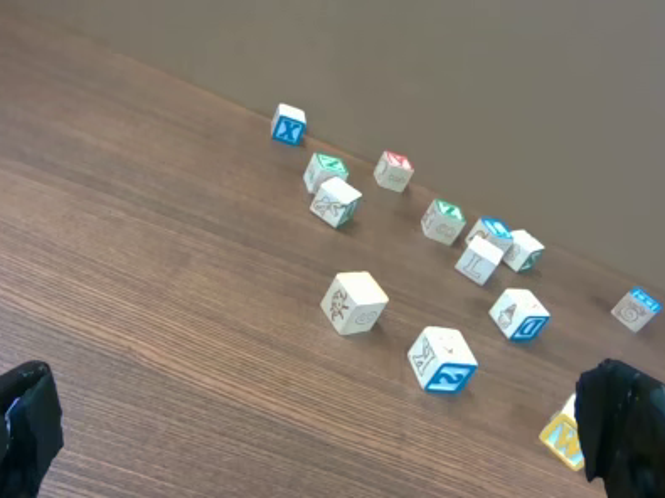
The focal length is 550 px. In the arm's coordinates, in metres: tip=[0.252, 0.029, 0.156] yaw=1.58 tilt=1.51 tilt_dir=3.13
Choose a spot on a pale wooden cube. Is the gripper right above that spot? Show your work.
Pale wooden cube: at (354, 301)
Where the gripper would land: below the picture
Error right in the picture ≈ 0.080 m
Error up in the picture ≈ 0.213 m
Picture right, in the arm's axes = (cos(yaw), sin(yaw)) = (cos(1.58), sin(1.58)) = (-0.009, 1.000)
Picture up, in the arm's axes = (-sin(yaw), cos(yaw)) = (-1.000, -0.009)
Move = error right × picture right + error up × picture up = 0.080 × (-0.009, 1.000) + 0.213 × (-1.000, -0.009) = (-0.214, 0.078) m
Target = tip + move = (0.252, 0.029) + (-0.214, 0.078) = (0.038, 0.107) m
Length of the move = √((-0.214)² + 0.078²) = 0.228 m
Lined up (within 0.02 m)? 0.228 ≥ 0.02, so no
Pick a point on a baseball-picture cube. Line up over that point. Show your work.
Baseball-picture cube: at (519, 313)
Where the gripper would land: below the picture
Error right in the picture ≈ 0.229 m
Error up in the picture ≈ 0.270 m
Picture right, in the arm's axes = (cos(yaw), sin(yaw)) = (cos(1.58), sin(1.58)) = (-0.009, 1.000)
Picture up, in the arm's axes = (-sin(yaw), cos(yaw)) = (-1.000, -0.009)
Move = error right × picture right + error up × picture up = 0.229 × (-0.009, 1.000) + 0.270 × (-1.000, -0.009) = (-0.272, 0.227) m
Target = tip + move = (0.252, 0.029) + (-0.272, 0.227) = (-0.020, 0.256) m
Length of the move = √((-0.272)² + 0.227²) = 0.354 m
Already lined up (within 0.02 m)? 0.354 ≥ 0.02, so no
